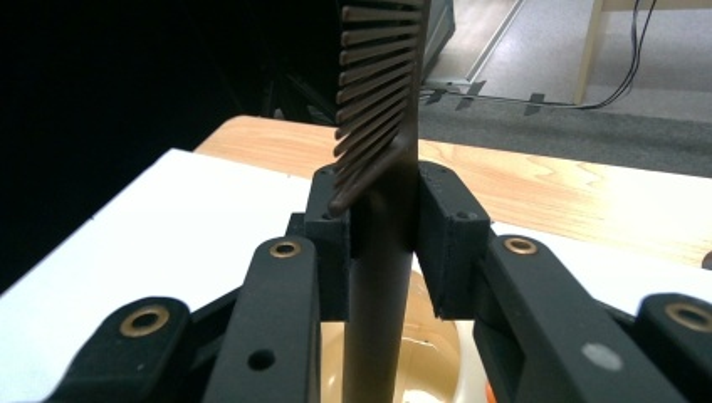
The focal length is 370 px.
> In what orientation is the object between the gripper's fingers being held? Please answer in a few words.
Upright, with its teeth at the top
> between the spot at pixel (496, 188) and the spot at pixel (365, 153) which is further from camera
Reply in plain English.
Of the two, the spot at pixel (496, 188) and the spot at pixel (365, 153), the farther is the spot at pixel (496, 188).
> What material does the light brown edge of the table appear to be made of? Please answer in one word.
Wood
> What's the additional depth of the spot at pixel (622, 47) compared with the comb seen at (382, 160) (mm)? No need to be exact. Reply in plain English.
Compared with the comb seen at (382, 160), the spot at pixel (622, 47) is farther from the lens by 1367 mm.
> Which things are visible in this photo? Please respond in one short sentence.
A dark comb held between black gripper fingers, a tan container, a table with a white surface, and some cables on the floor are visible.
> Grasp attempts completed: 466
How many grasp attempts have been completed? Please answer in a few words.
466 grasp attempts
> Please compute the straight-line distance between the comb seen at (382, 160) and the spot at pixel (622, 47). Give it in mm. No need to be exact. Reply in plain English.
The real-world distance between the comb seen at (382, 160) and the spot at pixel (622, 47) is approximately 1835 mm.
